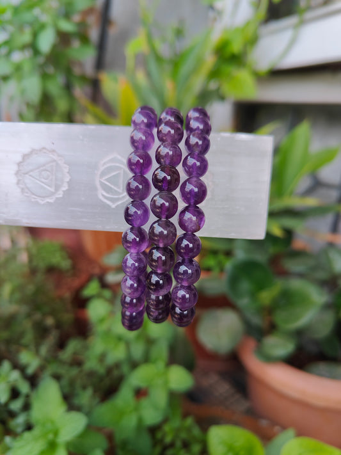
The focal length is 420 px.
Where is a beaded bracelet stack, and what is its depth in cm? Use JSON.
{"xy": [163, 214], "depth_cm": 12.2}
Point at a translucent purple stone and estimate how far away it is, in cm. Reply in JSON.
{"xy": [191, 219], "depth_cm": 12.4}
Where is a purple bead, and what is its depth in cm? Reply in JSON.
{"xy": [164, 205], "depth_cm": 12.1}
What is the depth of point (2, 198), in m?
0.140
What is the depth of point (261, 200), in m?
0.135
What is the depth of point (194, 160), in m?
0.123
